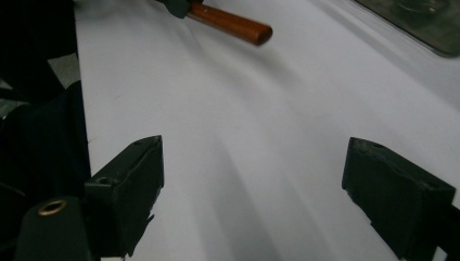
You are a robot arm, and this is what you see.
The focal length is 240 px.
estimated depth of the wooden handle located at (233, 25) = 0.167 m.
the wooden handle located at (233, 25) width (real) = 0.014 m.
